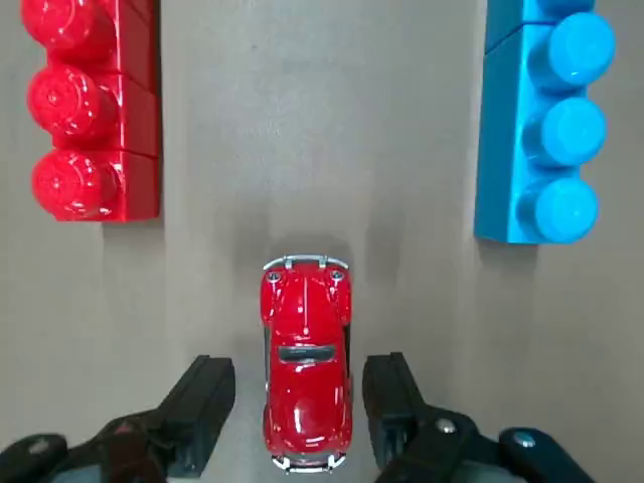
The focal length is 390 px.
- Which has the larger depth value, pixel (72, 154) or pixel (501, 400)?
[1] pixel (72, 154) [2] pixel (501, 400)
- [2] pixel (501, 400)
- Which has the larger depth value, the channel seen at (322, 132) or pixel (134, 54)?
[1] pixel (134, 54) [2] the channel seen at (322, 132)
- [2] the channel seen at (322, 132)
- Which has the larger depth value, pixel (576, 436) or pixel (567, 73)?
[1] pixel (567, 73) [2] pixel (576, 436)
- [2] pixel (576, 436)
- How far is the toy car seen at (307, 302) from where the picture was taken?
[1] 18.0 cm [2] 37.9 cm
- [1] 18.0 cm
- Let me know the depth of pixel (299, 144).
[1] 20.1 cm [2] 13.8 cm [3] 29.4 cm
- [1] 20.1 cm
- Depth to pixel (282, 119), please.
[1] 32.1 cm [2] 20.0 cm
- [2] 20.0 cm
- Between the channel seen at (322, 132) and the toy car seen at (307, 302), how far is it?
[1] 5.9 cm [2] 8.8 cm [3] 3.9 cm [4] 13.1 cm
- [2] 8.8 cm
